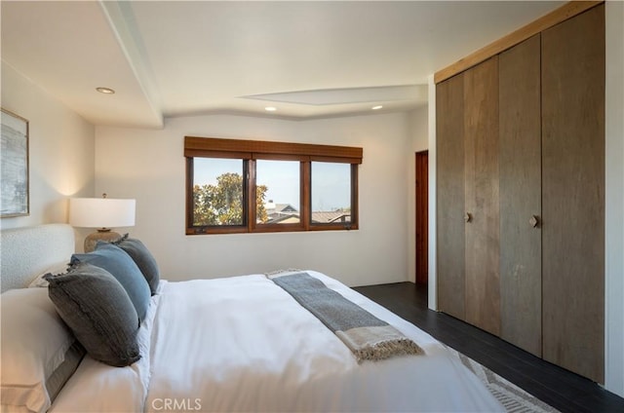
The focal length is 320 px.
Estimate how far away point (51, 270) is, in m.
1.938
